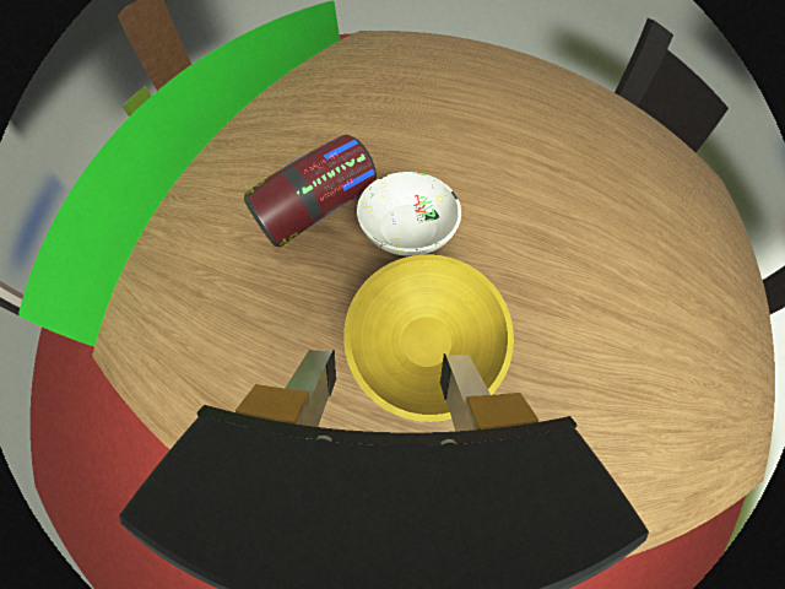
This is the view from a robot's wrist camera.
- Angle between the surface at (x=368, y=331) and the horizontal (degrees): 44
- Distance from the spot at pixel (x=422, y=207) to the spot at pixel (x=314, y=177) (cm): 11.2
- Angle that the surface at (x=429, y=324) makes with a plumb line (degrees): 89
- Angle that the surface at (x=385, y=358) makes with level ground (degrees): 39
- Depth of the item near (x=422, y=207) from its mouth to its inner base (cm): 2.9
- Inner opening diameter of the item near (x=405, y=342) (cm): 11.4
